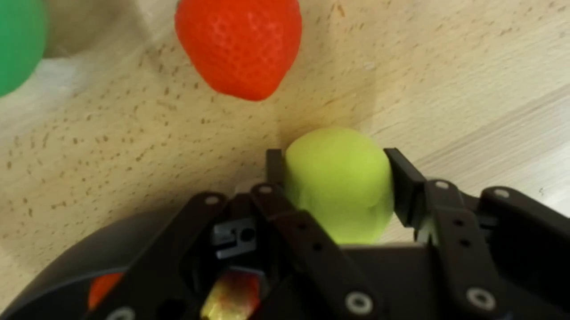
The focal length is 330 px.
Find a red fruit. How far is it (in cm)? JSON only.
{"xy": [238, 34], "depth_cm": 10.9}
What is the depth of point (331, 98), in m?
0.169
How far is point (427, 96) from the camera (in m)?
0.175
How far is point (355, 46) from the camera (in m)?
0.157
